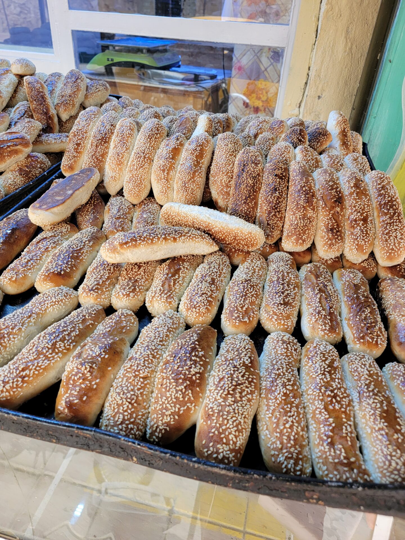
Q: Depth reading at the golden brown bread roll seen at column 330, row 416?
A: 16.3 inches
Q: How far into the scene is the spot at column 347, row 430, counting from the camera?
A: 16.0 inches
Q: Let me know the depth of the sesame seed bread roll seen at column 282, row 409.
A: 16.5 inches
Q: From this vantage point, how far off is the spot at column 351, row 178?
A: 24.3 inches
Q: How far does the spot at column 222, row 255 lie from the point of view of this shot?
A: 23.7 inches
Q: what depth is the spot at column 223, row 295 at
A: 22.0 inches
